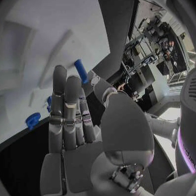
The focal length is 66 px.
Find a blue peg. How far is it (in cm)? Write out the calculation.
Location: (81, 71)
Opposite edges: (76, 60), (86, 82)
Size in pixels = √((86 − 76)² + (82 − 60)²) = 24 px
True size ≈ 4.5 cm
Depth = focal length × true size / size in pixels = 66 × 4.5 / 24 = 12.4 cm
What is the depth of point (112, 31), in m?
0.114
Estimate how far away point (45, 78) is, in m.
0.102
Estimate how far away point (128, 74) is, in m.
1.006
